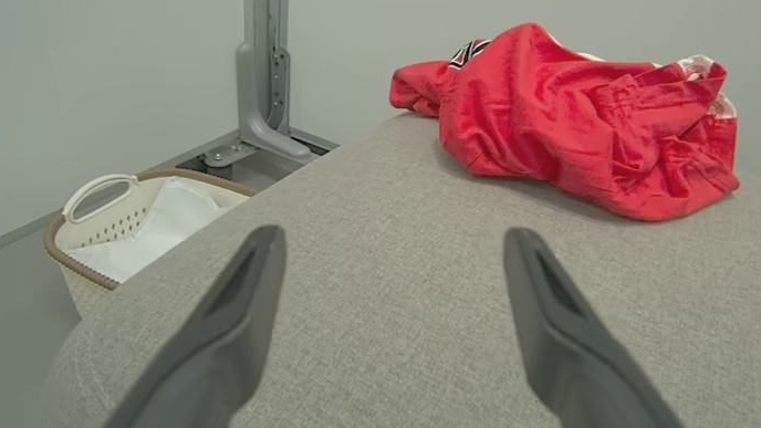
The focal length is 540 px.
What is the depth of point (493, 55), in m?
0.43
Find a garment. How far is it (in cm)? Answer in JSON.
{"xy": [577, 123], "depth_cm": 37.8}
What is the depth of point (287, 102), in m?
1.08
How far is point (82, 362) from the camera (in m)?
0.28
